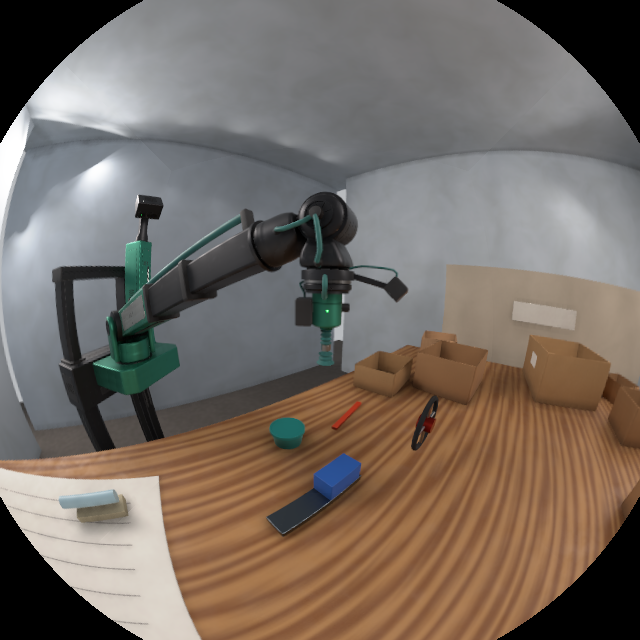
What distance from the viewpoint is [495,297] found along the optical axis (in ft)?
3.908

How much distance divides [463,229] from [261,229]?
207.3 centimetres

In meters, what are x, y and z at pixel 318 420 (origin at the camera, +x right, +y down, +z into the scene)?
(-0.005, 0.315, 0.641)

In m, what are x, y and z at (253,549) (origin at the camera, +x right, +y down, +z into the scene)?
(-0.112, 0.386, 0.212)

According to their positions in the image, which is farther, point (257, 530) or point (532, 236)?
point (532, 236)

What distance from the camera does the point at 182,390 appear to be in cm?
177.9

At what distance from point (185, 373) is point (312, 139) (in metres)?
2.549

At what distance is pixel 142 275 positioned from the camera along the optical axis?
27.99 inches

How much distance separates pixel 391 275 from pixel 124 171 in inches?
112.47

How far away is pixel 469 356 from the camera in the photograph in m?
0.889

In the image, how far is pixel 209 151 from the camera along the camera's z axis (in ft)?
5.097

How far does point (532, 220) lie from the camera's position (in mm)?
1111

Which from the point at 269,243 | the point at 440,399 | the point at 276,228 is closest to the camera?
the point at 276,228

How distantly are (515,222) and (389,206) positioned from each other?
135.0 centimetres

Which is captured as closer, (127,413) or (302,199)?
(127,413)

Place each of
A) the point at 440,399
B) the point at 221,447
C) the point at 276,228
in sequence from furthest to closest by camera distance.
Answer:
the point at 440,399
the point at 221,447
the point at 276,228

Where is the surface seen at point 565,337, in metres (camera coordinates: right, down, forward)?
(1.644, 0.117, 0.802)

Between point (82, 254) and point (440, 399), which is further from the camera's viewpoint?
point (82, 254)

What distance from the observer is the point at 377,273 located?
2368mm

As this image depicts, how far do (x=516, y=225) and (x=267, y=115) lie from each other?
90.01 inches

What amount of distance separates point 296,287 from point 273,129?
178.8cm

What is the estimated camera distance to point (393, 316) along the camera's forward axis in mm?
2286

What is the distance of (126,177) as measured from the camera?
1.078m
